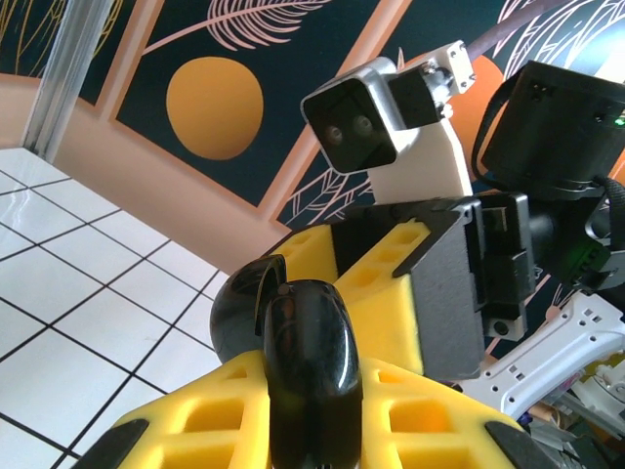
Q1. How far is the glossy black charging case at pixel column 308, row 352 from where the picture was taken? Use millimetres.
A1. 73 millimetres

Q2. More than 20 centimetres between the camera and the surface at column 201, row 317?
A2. Yes

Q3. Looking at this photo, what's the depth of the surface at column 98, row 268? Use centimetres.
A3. 51.9 centimetres

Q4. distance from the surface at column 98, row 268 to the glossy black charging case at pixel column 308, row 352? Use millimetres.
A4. 531 millimetres

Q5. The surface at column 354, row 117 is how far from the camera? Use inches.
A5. 6.6 inches

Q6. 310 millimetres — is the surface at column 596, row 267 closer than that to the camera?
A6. Yes

